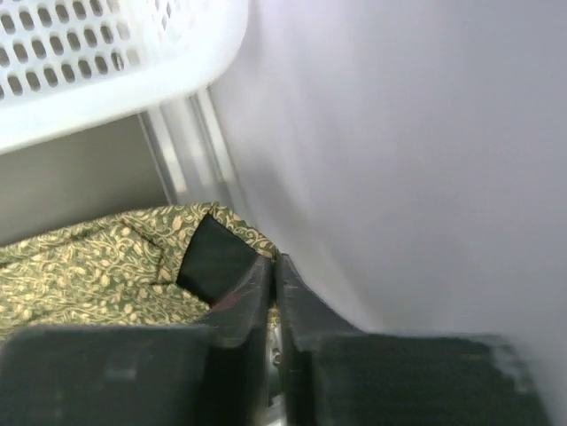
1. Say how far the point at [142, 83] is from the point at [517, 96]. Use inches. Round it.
5 in
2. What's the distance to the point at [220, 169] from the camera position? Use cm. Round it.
28 cm
